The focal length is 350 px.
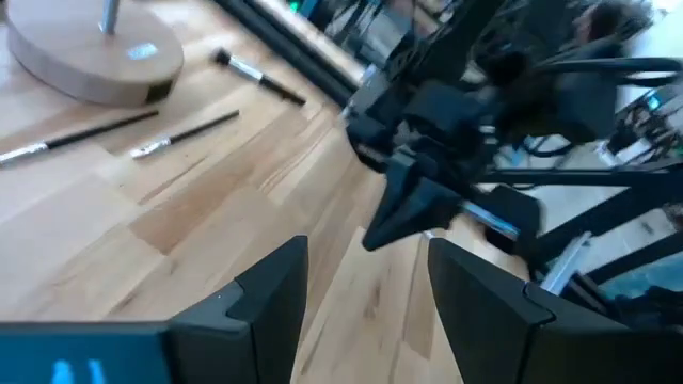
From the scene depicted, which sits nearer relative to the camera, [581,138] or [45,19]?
[581,138]

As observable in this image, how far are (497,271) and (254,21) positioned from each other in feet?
1.895

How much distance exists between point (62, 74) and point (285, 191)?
0.221m

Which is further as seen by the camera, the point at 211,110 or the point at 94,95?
the point at 211,110

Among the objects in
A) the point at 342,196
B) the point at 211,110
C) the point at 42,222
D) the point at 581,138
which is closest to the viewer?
the point at 42,222

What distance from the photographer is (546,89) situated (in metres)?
0.260

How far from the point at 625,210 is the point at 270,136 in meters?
0.532

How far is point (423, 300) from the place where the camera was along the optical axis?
407 mm

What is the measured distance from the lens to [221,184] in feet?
1.121

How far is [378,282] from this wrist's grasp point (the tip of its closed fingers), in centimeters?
28.7

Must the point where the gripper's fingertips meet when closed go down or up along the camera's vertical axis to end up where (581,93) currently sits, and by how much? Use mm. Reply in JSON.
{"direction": "up", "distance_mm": 93}

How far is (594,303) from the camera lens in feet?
2.067

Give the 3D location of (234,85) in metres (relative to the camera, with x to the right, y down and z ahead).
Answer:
(-0.142, -0.140, 0.443)

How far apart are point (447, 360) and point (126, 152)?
1.250ft

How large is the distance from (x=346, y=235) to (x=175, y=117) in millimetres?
223

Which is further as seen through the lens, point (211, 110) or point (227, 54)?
point (227, 54)

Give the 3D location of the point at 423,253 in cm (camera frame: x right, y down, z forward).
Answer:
(10.5, 7.8, 46.1)

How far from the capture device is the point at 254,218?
0.341 metres

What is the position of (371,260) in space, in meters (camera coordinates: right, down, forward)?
(0.032, 0.076, 0.399)

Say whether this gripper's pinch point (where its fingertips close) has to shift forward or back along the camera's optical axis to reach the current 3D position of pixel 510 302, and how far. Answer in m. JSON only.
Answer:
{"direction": "back", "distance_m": 0.043}

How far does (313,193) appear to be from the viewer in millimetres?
410

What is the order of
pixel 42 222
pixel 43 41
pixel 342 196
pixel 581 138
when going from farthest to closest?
1. pixel 342 196
2. pixel 43 41
3. pixel 581 138
4. pixel 42 222

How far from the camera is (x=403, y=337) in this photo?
1.176ft

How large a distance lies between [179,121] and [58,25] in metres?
0.123

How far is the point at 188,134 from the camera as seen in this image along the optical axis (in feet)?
1.157

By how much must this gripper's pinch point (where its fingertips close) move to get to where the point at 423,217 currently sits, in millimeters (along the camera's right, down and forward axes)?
(56, 0, 182)

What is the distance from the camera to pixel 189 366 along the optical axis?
36mm
